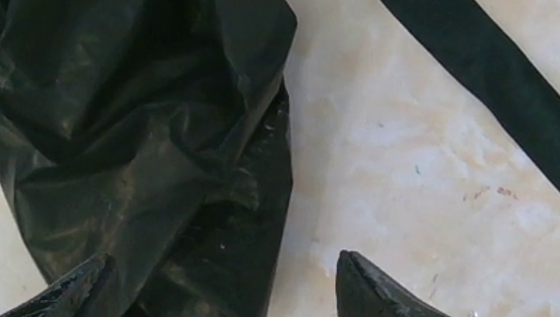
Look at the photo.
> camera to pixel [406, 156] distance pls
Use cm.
around 23.7 cm
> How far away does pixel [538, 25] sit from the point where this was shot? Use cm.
around 23.9 cm
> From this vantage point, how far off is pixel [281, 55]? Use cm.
around 19.0 cm
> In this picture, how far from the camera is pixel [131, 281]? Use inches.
around 7.6 in
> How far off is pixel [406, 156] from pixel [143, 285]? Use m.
around 0.110 m
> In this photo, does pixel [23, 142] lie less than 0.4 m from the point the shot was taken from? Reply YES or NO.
YES
